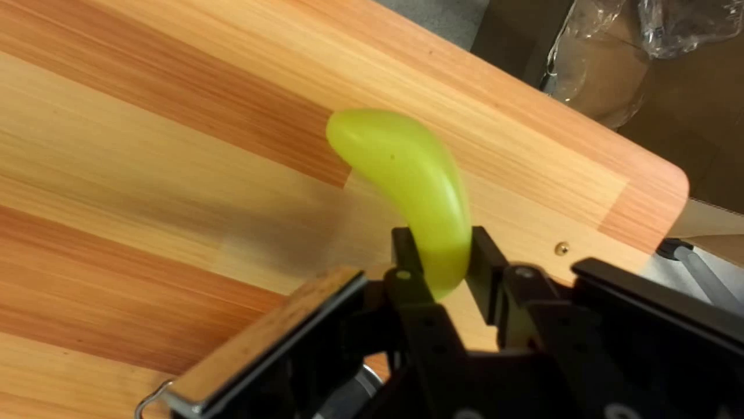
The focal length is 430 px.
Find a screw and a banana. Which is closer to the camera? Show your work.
Screw: at (562, 248), depth ≈ 22.9 cm
Banana: at (416, 166), depth ≈ 14.5 cm
Depths: 14.5 < 22.9
Answer: banana
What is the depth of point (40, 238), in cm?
18.3
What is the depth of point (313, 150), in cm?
19.0
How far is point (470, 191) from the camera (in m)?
0.209
